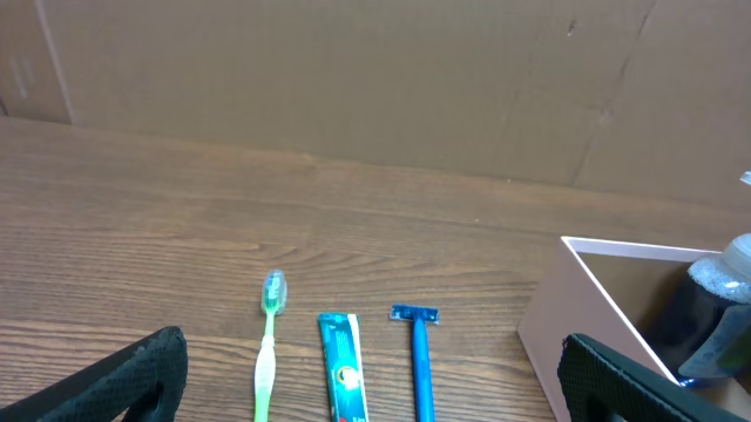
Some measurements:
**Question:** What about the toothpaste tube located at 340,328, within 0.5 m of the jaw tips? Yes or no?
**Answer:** Yes

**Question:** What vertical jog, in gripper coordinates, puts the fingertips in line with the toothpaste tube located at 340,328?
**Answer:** Down: 0.143 m

